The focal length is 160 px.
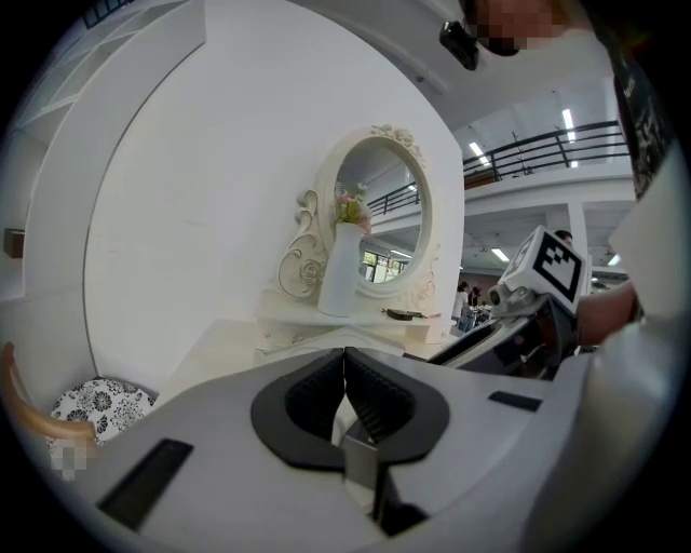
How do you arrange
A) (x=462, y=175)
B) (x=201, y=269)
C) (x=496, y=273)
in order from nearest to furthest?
(x=201, y=269) < (x=462, y=175) < (x=496, y=273)

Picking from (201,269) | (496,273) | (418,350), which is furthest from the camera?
(496,273)

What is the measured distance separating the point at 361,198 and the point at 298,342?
34.5 centimetres

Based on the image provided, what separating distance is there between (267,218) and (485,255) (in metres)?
5.35

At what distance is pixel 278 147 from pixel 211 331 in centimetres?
52.9

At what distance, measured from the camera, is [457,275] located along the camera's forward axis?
2.749 feet

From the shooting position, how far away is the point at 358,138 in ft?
1.53

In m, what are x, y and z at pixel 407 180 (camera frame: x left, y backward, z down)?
(-0.275, -0.635, -0.406)

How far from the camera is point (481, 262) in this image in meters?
4.16

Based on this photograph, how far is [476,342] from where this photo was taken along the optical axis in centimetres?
13.7

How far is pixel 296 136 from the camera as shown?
0.40m

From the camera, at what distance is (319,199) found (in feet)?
1.43

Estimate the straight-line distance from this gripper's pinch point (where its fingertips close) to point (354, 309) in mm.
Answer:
411

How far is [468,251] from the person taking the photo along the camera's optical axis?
3965 mm

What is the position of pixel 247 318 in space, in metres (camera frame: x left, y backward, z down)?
(0.267, -0.401, 0.124)

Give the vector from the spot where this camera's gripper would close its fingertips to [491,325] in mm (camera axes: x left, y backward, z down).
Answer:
(-149, -25, 3)

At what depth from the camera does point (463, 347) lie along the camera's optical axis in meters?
0.14

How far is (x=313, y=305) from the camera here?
1.447 feet

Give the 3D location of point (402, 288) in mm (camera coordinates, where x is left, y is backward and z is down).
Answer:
(-218, -599, 61)

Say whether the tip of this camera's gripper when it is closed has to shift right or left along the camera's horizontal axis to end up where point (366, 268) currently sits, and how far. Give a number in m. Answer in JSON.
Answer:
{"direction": "right", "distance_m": 0.067}

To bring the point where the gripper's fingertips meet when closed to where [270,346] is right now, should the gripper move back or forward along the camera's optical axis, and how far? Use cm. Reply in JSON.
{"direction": "forward", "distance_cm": 19.4}

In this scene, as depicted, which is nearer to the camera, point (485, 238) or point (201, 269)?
point (201, 269)

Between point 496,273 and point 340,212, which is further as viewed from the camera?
point 496,273

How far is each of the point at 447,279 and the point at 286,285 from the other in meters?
0.77

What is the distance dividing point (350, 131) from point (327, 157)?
15.4 centimetres

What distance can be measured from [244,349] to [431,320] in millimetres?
617
